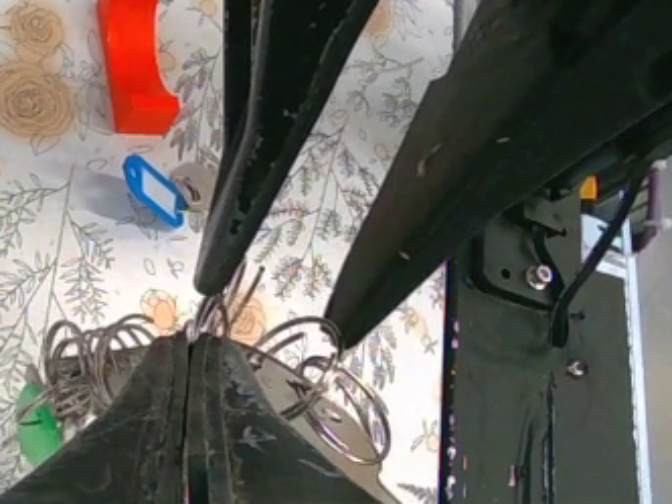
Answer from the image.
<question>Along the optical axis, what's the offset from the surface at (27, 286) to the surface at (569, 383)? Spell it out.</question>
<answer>thirteen centimetres</answer>
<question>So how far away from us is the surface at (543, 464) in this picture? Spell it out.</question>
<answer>forty-seven centimetres</answer>
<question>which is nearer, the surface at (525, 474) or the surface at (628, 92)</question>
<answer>the surface at (628, 92)</answer>
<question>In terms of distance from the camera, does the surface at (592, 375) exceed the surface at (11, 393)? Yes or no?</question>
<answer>yes</answer>
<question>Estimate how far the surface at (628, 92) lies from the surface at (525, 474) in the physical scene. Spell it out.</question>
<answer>thirty-six centimetres</answer>
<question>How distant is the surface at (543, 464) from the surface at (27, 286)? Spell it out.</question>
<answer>twenty-eight centimetres</answer>
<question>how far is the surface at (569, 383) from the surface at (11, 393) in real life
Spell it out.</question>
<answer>thirty centimetres</answer>
